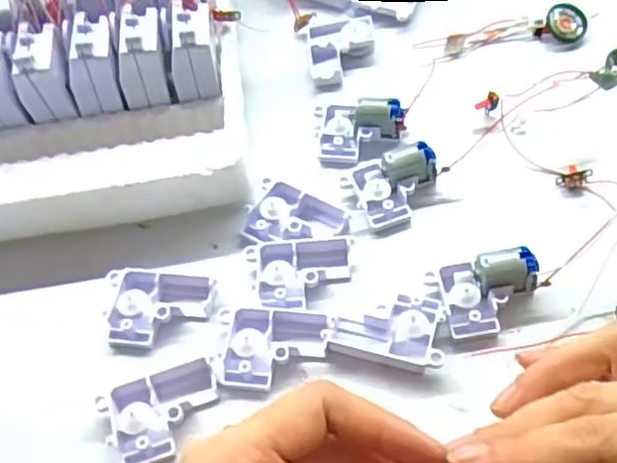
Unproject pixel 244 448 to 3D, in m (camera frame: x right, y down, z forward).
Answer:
(-0.019, 0.065, 0.199)

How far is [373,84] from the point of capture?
40.6cm

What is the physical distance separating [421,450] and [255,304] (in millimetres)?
127

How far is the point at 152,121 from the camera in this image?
1.197 feet

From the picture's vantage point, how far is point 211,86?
1.182 ft

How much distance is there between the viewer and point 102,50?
343 millimetres

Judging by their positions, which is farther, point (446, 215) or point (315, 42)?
point (315, 42)

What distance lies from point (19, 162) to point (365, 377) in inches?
8.44

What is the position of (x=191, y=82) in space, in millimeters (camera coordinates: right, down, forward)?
(-63, -80, 358)

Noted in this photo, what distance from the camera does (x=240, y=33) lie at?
420 millimetres

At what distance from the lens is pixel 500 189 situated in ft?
1.145

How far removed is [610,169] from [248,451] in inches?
10.80

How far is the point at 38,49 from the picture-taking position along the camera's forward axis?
348mm

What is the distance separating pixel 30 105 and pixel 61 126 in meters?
0.019

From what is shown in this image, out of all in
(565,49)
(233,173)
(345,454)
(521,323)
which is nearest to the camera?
(345,454)

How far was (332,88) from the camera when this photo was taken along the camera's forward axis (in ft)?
1.321

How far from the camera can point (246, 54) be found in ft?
1.359

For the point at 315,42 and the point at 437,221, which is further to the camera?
the point at 315,42

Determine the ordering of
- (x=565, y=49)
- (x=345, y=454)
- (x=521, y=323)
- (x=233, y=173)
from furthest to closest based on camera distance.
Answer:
(x=565, y=49), (x=233, y=173), (x=521, y=323), (x=345, y=454)

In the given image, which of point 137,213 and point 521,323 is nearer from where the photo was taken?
point 521,323

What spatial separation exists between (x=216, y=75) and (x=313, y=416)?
21.2 cm

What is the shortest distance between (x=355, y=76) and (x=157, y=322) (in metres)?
0.196

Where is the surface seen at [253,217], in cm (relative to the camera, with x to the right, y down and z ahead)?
(-2.8, -0.7, 33.9)
